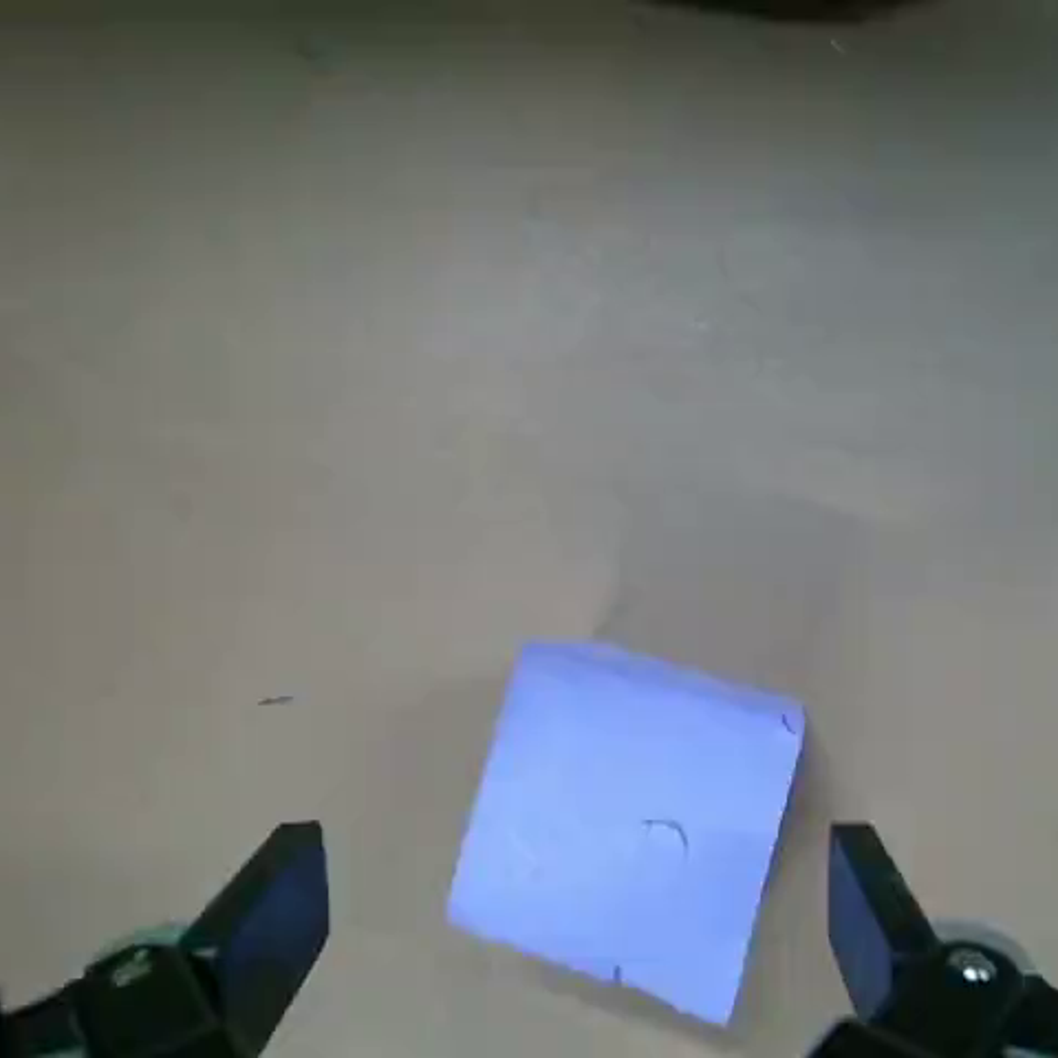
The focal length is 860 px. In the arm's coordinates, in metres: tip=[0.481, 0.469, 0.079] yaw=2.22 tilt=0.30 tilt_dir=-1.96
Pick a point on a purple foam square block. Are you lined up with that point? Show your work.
Purple foam square block: pixel (633, 823)
Spot straight below the gripper: (603, 813)
Gap right in the image ~ 0.006 m
Gap up in the image ~ -0.002 m
Image right, in the arm's axes = (cos(yaw), sin(yaw)) = (cos(2.22), sin(2.22)) = (-0.605, 0.797)
Image up, in the arm's axes = (-sin(yaw), cos(yaw)) = (-0.797, -0.605)
Move = gap right * image right + gap up * image up = 0.006 * (-0.605, 0.797) + (-0.002) * (-0.797, -0.605) = (-0.002, 0.006) m
New position = tip + move = (0.481, 0.469) + (-0.002, 0.006) = (0.479, 0.475) m
Distance to move = sqrt((-0.002)**2 + 0.006**2) = 0.006 m
Lined up (within 0.02 m)? 0.006 < 0.02, so yes
